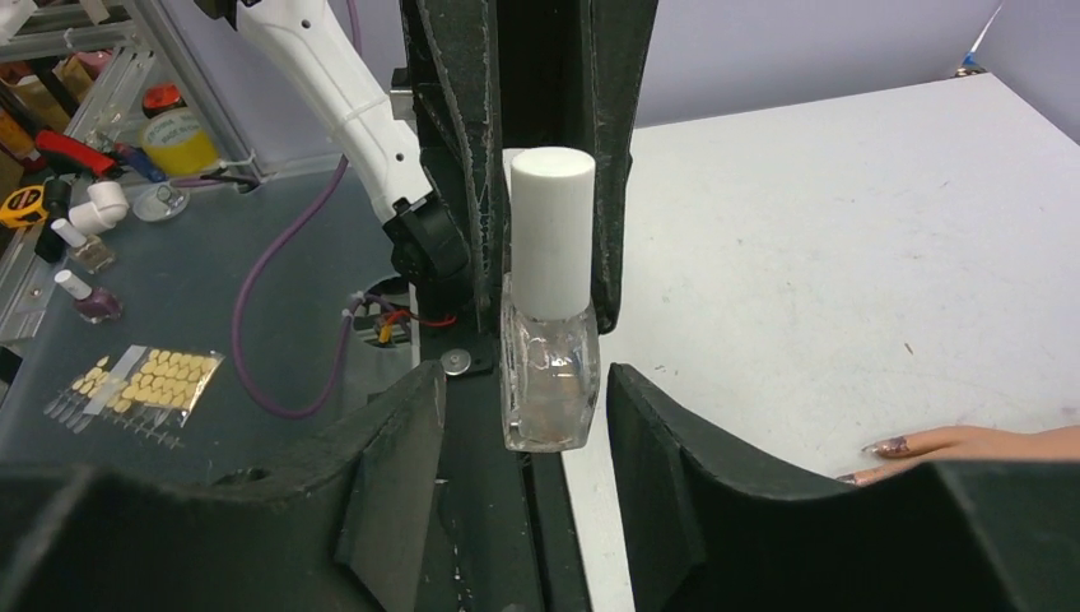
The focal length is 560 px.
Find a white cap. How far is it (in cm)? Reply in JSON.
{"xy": [553, 171], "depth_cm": 9.3}
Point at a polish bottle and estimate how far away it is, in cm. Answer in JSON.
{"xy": [88, 251], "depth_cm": 64.0}
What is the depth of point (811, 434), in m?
0.479
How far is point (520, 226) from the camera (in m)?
0.100
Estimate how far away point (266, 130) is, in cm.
70.4
